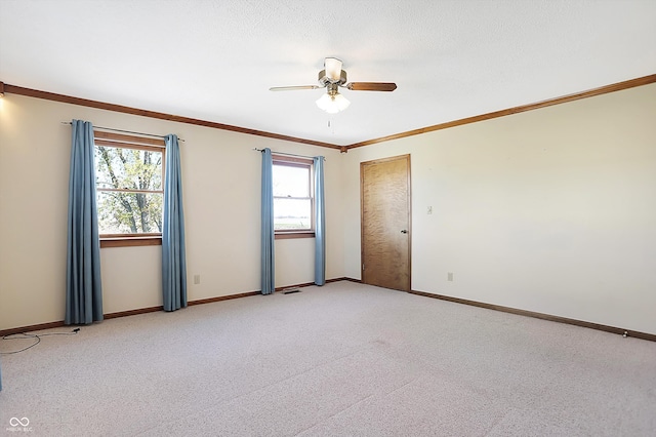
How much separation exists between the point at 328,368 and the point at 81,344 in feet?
7.65

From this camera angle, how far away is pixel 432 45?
252 centimetres

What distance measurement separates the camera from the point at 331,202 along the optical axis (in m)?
6.02

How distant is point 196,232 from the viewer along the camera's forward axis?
448cm

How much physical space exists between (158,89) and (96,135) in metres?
1.08

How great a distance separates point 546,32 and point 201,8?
7.66 feet

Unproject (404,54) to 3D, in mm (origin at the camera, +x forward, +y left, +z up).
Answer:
(2666, -612, 1310)

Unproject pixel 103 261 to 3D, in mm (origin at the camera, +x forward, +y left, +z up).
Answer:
(3805, 2573, -486)

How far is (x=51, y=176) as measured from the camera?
139 inches

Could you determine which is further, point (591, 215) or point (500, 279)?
point (500, 279)

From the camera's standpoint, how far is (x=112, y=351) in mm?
2906

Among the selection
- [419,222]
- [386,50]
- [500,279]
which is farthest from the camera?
[419,222]

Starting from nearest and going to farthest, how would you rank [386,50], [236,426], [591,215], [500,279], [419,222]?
1. [236,426]
2. [386,50]
3. [591,215]
4. [500,279]
5. [419,222]

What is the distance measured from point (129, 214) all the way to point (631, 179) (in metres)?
5.47

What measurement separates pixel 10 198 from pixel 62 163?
0.56 metres

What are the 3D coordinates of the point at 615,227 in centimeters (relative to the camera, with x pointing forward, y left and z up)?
(332, -287, -9)

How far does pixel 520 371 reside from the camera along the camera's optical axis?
2.50 meters

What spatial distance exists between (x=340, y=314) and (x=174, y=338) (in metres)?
1.82

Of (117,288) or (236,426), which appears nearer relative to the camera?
(236,426)

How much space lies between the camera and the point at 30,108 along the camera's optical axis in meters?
3.42

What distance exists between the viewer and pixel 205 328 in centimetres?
350

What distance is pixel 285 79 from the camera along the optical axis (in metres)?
3.11

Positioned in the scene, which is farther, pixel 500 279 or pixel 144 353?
pixel 500 279
